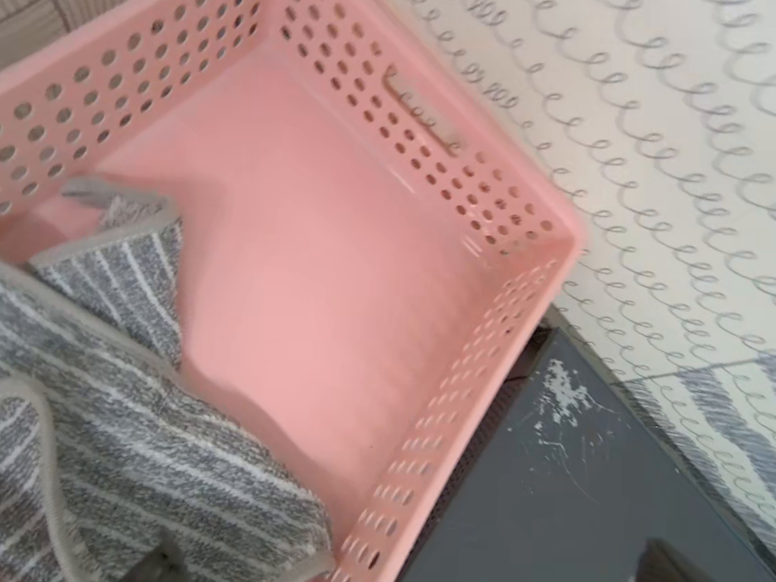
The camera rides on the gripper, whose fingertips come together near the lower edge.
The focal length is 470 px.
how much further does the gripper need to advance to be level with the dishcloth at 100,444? Approx. 4.1 inches.
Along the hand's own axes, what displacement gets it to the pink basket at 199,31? It's 4.7 inches left, 3.8 inches up and 9.4 inches forward.
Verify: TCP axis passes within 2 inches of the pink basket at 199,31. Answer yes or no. no
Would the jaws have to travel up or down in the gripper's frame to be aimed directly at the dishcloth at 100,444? For pointing at the dishcloth at 100,444, the required vertical shift in the gripper frame is down.
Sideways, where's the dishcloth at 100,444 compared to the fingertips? From here, 5.8 inches left.
